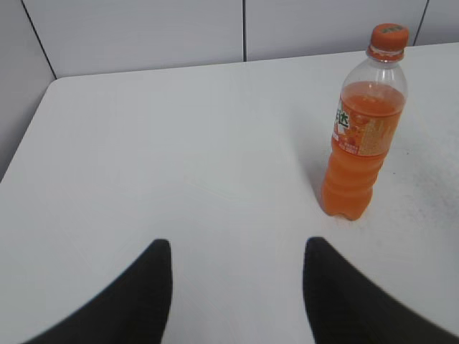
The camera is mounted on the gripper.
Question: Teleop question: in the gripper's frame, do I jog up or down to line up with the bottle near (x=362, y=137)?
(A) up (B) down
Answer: (B)

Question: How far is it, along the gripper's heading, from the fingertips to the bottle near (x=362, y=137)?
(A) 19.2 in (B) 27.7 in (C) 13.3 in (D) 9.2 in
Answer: (D)

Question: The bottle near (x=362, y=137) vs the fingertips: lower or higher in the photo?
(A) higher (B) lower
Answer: (A)

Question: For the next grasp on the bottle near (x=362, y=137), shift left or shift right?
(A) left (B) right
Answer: (B)

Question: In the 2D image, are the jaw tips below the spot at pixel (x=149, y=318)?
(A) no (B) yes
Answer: (A)

